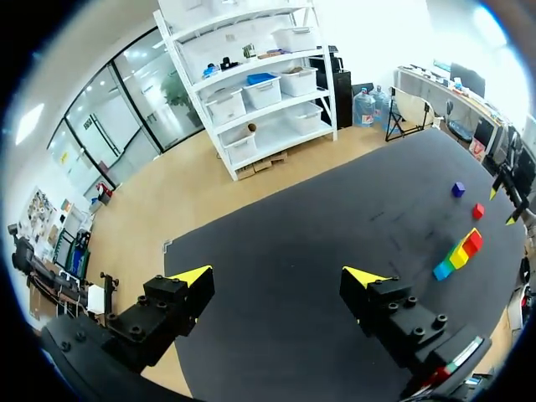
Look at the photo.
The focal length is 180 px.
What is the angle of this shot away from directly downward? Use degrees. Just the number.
42

